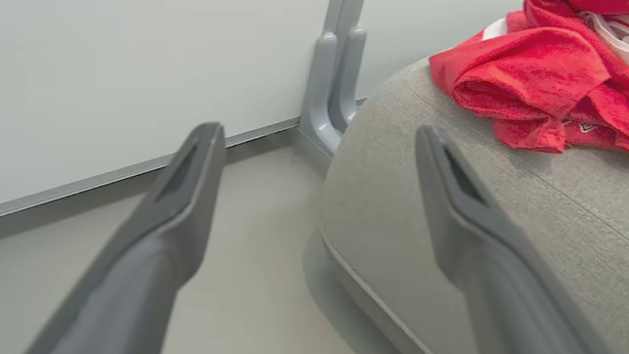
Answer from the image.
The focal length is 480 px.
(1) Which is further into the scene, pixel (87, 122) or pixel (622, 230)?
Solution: The more distant is pixel (87, 122).
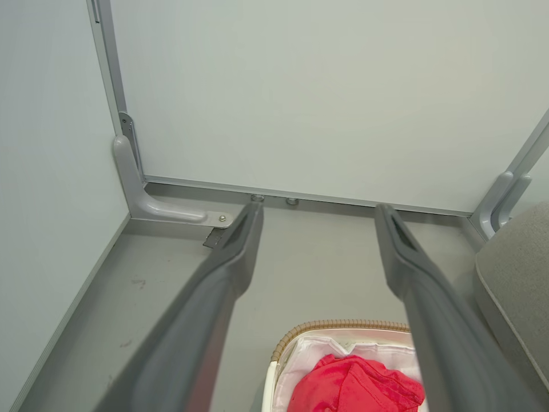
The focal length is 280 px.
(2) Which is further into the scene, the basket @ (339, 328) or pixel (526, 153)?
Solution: The more distant is pixel (526, 153).
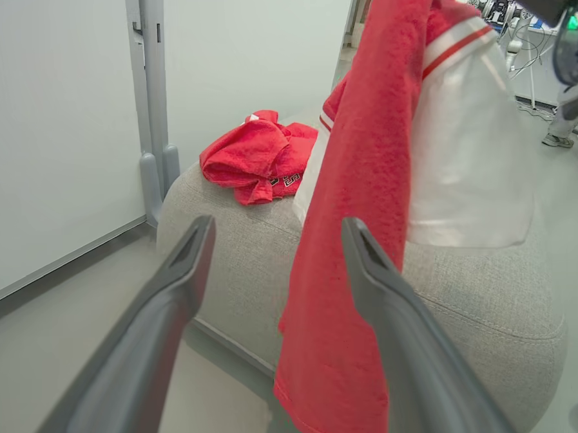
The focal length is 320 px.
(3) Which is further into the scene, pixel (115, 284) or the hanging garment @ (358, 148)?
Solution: The more distant is pixel (115, 284).
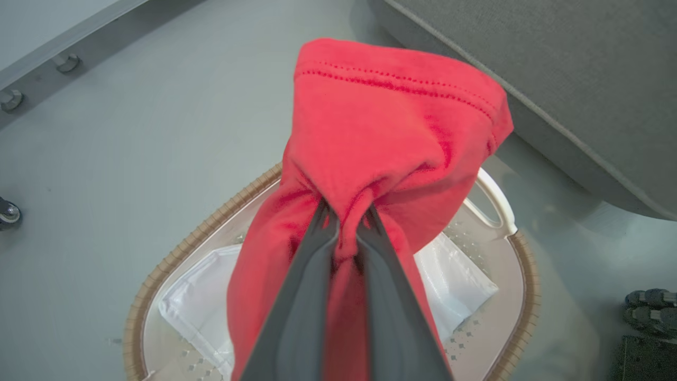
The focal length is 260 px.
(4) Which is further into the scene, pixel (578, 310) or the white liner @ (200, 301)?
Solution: The more distant is pixel (578, 310).
